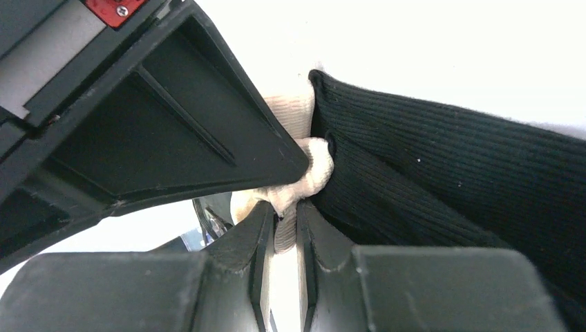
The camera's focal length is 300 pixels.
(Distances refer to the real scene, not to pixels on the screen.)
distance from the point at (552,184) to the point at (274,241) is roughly 96mm
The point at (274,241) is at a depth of 130mm.
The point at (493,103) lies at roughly 81mm from the camera.
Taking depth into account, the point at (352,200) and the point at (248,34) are 106mm apart.
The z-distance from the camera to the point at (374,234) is 124mm.
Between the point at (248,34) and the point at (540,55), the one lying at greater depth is the point at (248,34).
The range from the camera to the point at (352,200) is 130mm.
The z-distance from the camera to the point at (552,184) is 72mm.
